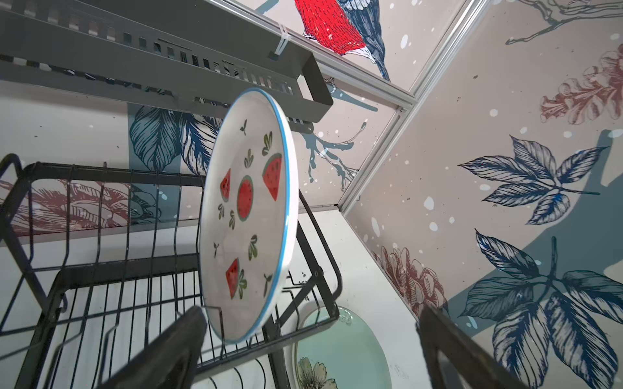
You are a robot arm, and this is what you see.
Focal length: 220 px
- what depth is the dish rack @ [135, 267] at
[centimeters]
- 35.5 cm.
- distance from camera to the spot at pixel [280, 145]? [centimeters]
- 15.4 cm.
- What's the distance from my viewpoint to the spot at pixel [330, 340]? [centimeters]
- 44.7 cm.
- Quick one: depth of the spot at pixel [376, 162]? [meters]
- 0.755 m.
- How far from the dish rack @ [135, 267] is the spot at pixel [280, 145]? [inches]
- 14.3 in.
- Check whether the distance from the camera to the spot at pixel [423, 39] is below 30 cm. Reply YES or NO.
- NO.
